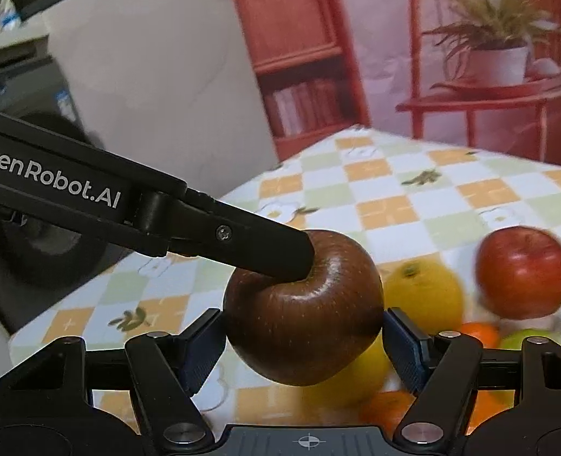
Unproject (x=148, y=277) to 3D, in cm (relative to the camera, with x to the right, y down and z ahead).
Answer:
(-13.6, 5.1, 40.1)

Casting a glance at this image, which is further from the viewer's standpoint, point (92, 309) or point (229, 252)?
point (92, 309)

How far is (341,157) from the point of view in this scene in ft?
1.778

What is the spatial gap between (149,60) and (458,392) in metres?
1.221

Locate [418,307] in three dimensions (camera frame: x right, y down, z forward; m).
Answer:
(0.075, 0.044, 0.209)

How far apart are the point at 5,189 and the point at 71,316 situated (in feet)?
1.179

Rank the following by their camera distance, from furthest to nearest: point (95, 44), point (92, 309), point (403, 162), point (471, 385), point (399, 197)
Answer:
point (95, 44) > point (403, 162) > point (399, 197) > point (92, 309) > point (471, 385)

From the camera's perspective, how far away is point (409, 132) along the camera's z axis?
835 mm

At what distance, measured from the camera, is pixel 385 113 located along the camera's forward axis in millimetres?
812

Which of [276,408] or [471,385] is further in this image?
[276,408]

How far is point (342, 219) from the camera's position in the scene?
40.4 cm

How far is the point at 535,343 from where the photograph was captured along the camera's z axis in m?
0.081

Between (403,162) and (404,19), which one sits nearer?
(403,162)

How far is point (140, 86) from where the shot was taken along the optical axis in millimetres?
1124

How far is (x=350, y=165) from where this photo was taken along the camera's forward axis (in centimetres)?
51.1

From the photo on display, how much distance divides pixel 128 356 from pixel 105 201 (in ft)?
0.119

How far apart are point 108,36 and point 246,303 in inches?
47.69

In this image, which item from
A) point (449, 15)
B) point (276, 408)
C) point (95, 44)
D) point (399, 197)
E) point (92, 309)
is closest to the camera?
point (276, 408)

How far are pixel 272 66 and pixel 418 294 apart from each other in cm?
67.9

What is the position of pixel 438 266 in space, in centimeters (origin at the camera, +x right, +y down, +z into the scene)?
(8.9, 2.2, 21.7)

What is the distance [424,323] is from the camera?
20.9cm

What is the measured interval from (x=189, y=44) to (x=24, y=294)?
81.4cm

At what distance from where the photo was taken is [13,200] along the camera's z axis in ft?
0.232
